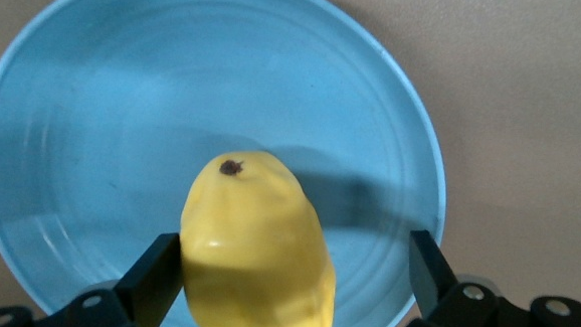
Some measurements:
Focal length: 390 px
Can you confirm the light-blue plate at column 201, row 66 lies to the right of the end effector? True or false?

false

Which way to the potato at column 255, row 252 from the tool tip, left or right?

left

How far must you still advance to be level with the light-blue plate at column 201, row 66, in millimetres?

13mm

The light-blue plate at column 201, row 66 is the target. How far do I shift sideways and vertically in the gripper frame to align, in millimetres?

left: 41mm / up: 77mm

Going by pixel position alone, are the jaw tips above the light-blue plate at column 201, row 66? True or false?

false

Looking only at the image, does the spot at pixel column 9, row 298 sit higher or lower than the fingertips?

lower

